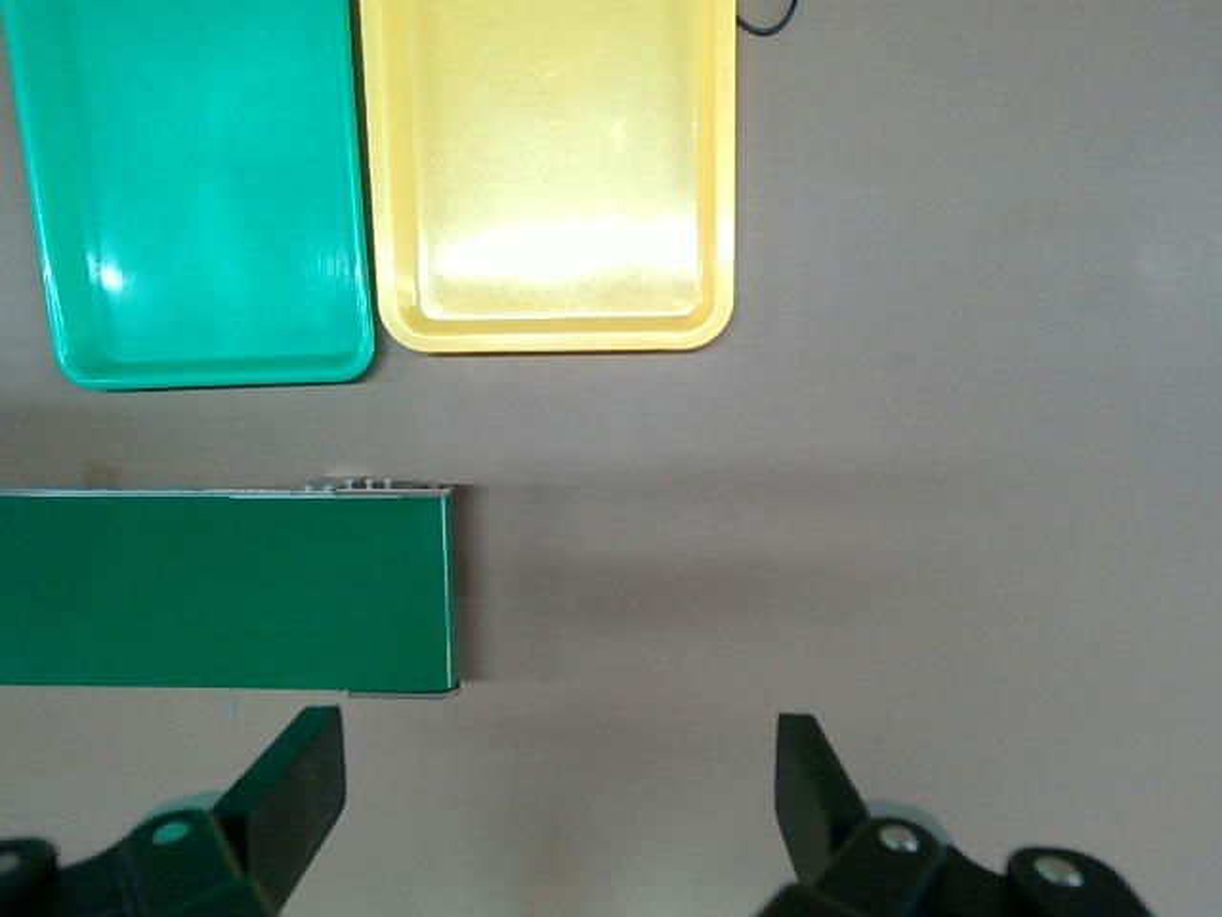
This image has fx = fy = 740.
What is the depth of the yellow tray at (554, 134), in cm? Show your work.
Actual size ≈ 26.2 cm
Edges: (371, 176), (732, 176)
Apparent size = 732 - 371 = 361 px
Depth = focal length · actual size / apparent size = 740 · 26.2 / 361 = 53.7 cm
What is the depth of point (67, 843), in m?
0.66
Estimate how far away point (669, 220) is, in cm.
56.0
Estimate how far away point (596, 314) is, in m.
0.57
